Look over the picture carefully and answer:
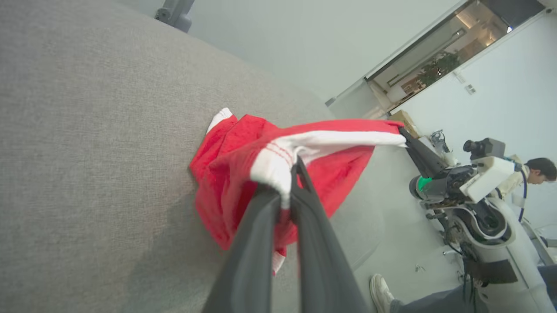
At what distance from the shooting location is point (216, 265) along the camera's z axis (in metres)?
0.21

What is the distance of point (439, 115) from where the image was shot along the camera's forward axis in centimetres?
292.6

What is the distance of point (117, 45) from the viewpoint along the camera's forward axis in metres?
0.24

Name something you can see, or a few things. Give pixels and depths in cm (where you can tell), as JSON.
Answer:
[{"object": "garment", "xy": [243, 174]}, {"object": "person", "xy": [537, 172]}, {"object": "shoe", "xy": [382, 293], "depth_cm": 85.8}]

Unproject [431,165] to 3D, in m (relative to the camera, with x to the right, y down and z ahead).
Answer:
(0.209, 0.021, 0.288)

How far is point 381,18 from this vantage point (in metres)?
0.76

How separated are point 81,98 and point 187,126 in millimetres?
100

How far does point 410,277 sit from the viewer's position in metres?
1.30

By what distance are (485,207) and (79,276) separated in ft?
1.36

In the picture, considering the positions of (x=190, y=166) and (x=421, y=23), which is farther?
(x=421, y=23)

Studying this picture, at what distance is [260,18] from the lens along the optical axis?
65.5cm

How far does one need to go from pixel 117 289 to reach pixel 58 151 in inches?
4.57

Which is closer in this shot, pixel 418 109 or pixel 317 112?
pixel 317 112

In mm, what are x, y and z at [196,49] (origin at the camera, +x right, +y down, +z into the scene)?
(-131, -162, 340)

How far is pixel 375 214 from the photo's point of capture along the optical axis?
552 mm

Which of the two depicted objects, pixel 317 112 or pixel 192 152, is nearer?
pixel 192 152

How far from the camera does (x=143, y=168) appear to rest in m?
0.20

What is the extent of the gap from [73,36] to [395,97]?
169.57 inches
